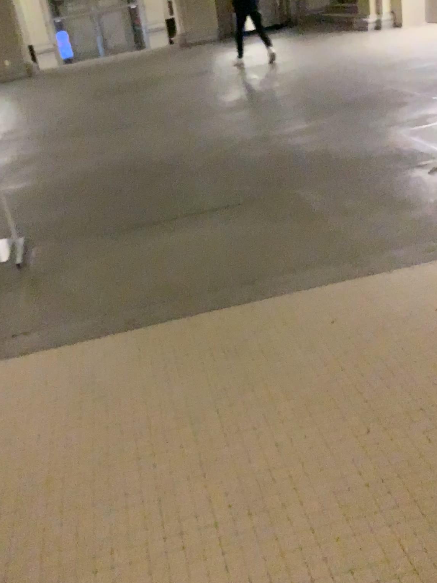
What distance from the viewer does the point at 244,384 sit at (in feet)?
6.76

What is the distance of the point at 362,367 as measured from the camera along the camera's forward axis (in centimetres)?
204

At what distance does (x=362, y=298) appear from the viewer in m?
2.44

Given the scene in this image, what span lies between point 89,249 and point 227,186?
3.52 feet

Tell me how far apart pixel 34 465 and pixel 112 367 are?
0.51 meters

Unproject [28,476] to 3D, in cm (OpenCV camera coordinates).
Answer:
(-55, 54, 182)

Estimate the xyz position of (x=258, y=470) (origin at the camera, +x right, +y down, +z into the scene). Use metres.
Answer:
(0.11, 0.49, 1.70)

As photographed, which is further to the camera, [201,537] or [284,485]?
[284,485]

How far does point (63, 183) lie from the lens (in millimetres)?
4669

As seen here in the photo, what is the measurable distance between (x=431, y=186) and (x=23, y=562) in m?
2.85

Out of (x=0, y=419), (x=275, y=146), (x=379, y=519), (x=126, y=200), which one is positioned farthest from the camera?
(x=275, y=146)

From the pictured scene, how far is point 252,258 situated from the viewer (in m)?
2.95

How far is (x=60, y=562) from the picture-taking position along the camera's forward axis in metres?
1.53

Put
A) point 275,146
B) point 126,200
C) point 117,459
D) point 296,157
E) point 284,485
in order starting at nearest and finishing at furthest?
point 284,485
point 117,459
point 126,200
point 296,157
point 275,146

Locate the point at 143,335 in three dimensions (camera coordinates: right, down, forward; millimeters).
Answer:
(-298, 176, 2463)

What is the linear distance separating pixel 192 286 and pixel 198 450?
109 cm

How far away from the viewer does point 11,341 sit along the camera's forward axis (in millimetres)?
2592

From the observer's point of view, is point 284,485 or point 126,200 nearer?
point 284,485

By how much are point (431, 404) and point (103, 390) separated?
42.0 inches

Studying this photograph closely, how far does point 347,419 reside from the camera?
1832 millimetres

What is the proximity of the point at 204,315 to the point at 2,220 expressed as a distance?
87.1 inches

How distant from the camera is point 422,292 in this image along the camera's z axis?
2.39 m
